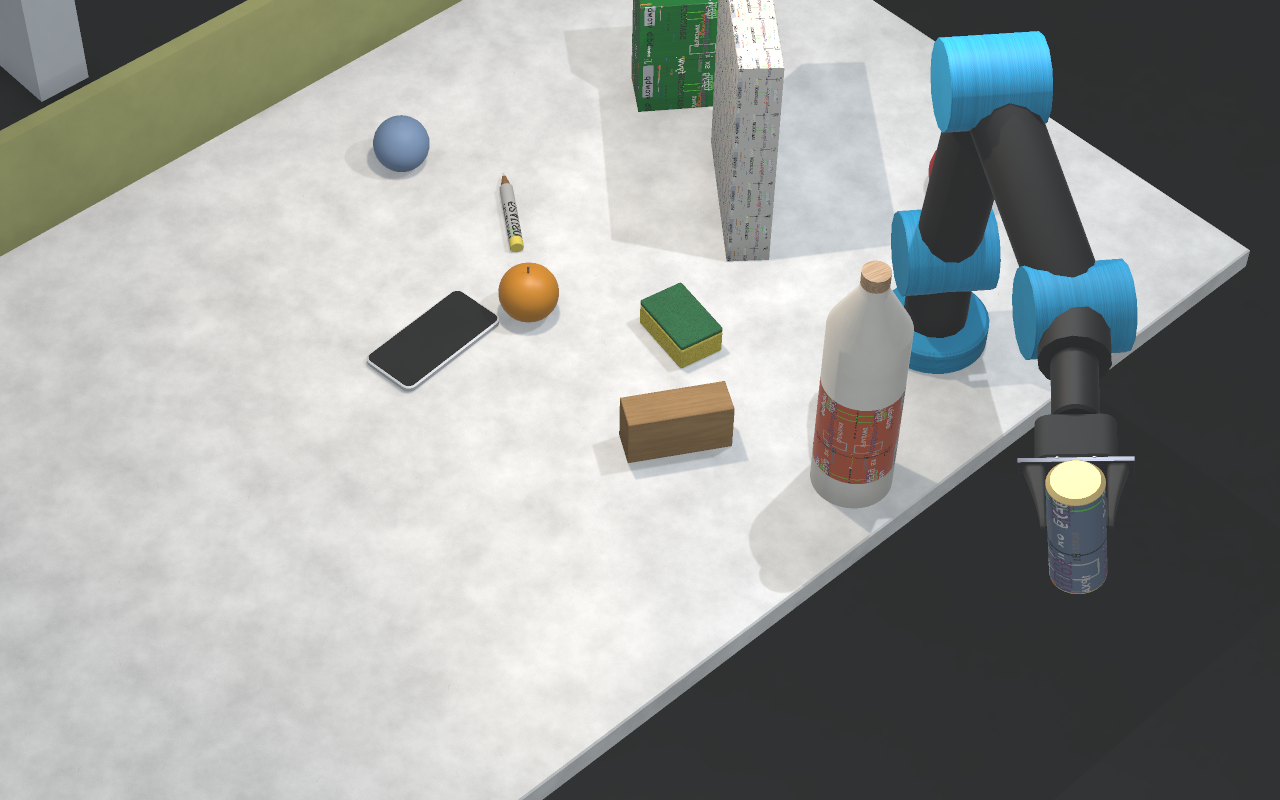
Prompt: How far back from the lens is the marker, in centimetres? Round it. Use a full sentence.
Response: The estimated depth of the marker from the camera is 297 cm.

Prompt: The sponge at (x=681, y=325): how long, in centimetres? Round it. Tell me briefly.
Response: End to end, the sponge at (x=681, y=325) spans about 9 cm.

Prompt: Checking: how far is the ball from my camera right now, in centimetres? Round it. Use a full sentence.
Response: The photo places the ball at a depth of 299 cm.

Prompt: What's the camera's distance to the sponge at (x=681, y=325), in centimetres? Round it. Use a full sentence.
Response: The distance from the camera to the sponge at (x=681, y=325) comes out to 283 cm.

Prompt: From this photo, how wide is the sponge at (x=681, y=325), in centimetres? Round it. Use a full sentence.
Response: Side to side, the width of the sponge at (x=681, y=325) is about 6 cm.

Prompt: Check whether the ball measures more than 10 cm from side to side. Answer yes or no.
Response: No

